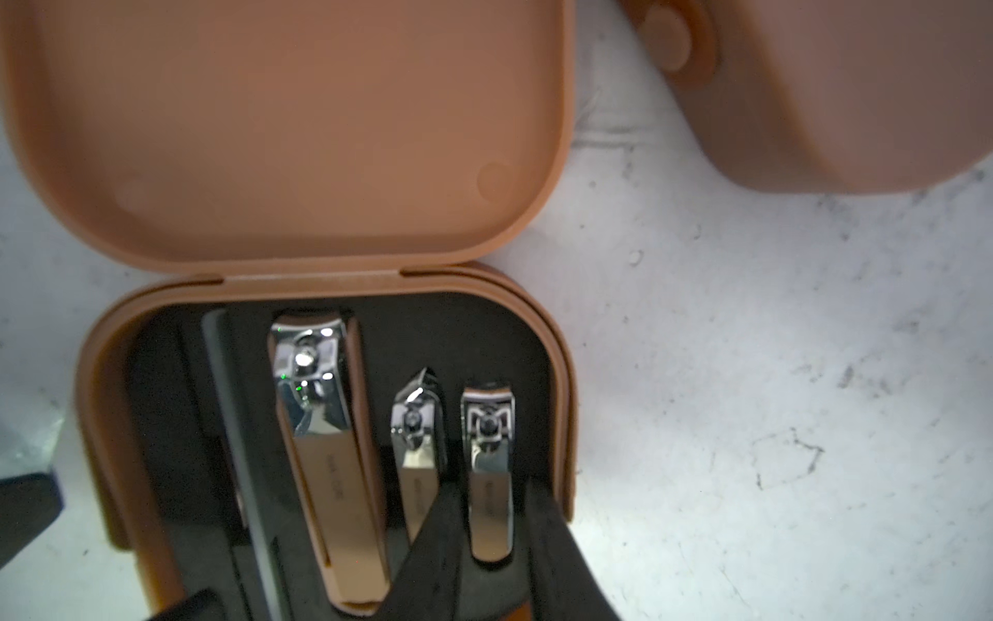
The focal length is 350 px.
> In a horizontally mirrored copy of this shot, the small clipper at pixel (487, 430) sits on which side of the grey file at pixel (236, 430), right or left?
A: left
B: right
A: left
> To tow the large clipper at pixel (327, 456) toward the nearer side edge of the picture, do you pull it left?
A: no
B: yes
B: yes
